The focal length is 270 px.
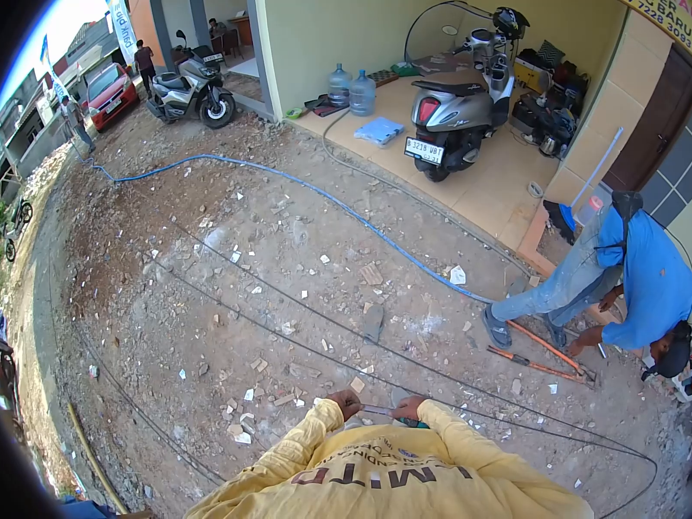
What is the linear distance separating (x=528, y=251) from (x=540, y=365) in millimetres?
778

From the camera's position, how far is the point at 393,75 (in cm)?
274.7

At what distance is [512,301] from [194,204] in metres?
2.471

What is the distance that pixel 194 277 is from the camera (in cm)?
167.4

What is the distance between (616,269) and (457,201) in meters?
1.205

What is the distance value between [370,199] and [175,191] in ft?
6.372

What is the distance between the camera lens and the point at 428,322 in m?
1.405

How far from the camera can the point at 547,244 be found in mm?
1498

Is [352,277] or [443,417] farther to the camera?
[352,277]

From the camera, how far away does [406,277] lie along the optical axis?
60.92 inches

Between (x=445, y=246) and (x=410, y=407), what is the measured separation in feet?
4.092

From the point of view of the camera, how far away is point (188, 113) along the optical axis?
251.5 cm

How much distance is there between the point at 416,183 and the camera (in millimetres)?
1869

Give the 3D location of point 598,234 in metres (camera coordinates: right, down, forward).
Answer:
(0.947, -0.090, 0.660)

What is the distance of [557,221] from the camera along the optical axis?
5.153ft

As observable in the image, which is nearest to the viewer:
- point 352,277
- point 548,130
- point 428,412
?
point 428,412

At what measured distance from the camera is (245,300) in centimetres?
156.9

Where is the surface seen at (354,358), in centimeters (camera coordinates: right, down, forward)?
(3.6, 53.5, 137.6)

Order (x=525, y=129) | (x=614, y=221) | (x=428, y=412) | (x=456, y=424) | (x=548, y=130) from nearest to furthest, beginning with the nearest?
(x=456, y=424)
(x=428, y=412)
(x=614, y=221)
(x=548, y=130)
(x=525, y=129)

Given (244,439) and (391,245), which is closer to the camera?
(244,439)

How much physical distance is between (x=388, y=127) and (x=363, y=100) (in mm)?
411

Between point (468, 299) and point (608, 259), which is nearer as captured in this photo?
point (608, 259)

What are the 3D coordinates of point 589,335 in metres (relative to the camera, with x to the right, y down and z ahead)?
(1.225, 0.408, 0.887)
